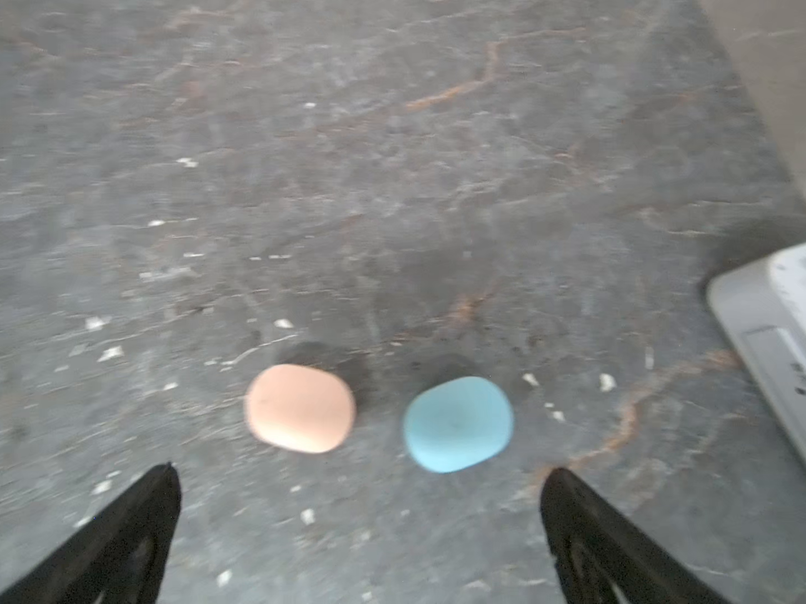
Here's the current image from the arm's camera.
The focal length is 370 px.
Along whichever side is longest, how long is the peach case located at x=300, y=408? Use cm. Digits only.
6.3
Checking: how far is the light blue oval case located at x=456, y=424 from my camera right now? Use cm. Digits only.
20.5
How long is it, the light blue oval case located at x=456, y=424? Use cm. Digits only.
6.2
